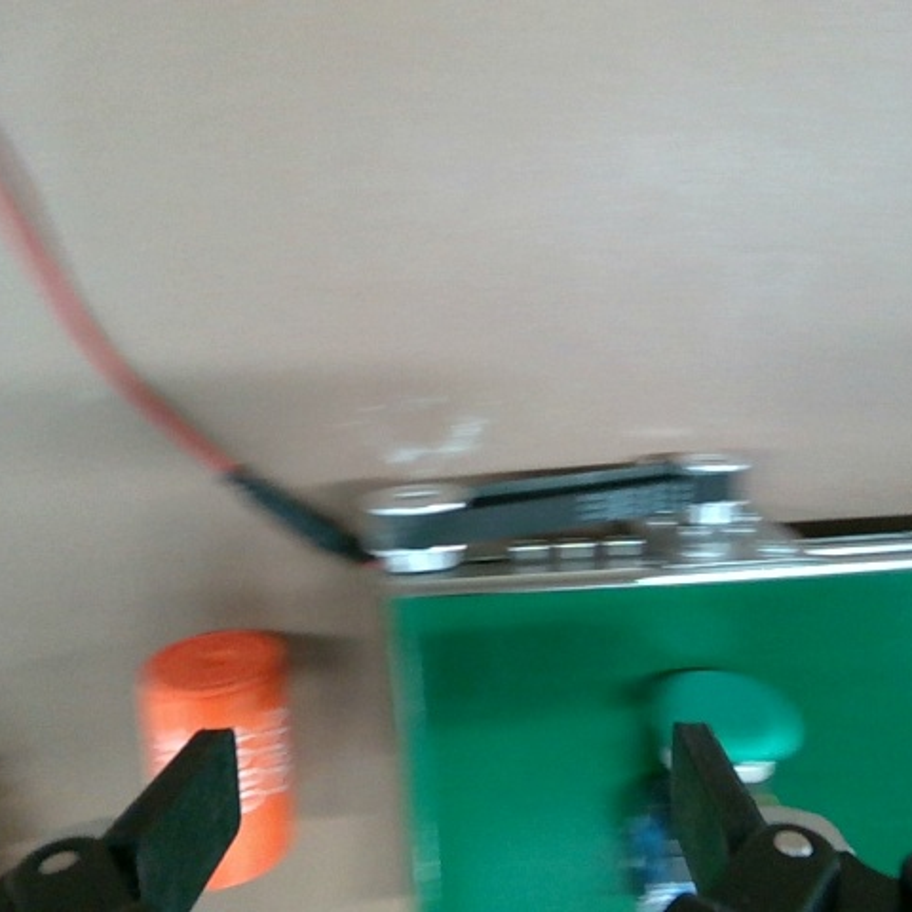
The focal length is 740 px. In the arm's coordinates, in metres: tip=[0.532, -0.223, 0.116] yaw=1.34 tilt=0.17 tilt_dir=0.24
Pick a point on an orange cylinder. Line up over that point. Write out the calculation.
Orange cylinder: pixel (223, 679)
Spot straight below the gripper: (455, 623)
Gap right in the picture ≈ -0.081 m
Gap up in the picture ≈ -0.031 m
Picture right, in the arm's axes = (cos(yaw), sin(yaw)) = (cos(1.34), sin(1.34)) = (0.229, 0.973)
Picture up, in the arm's axes = (-sin(yaw), cos(yaw)) = (-0.973, 0.229)
Move = gap right * picture right + gap up * picture up = -0.081 * (0.229, 0.973) + (-0.031) * (-0.973, 0.229) = (0.012, -0.086) m
Goal = tip + move = (0.532, -0.223) + (0.012, -0.086) = (0.544, -0.309) m
Length of the move = sqrt(0.012^2 + (-0.086)^2) = 0.087 m
Lined up already (within 0.02 m)? 0.087 >= 0.02, so no
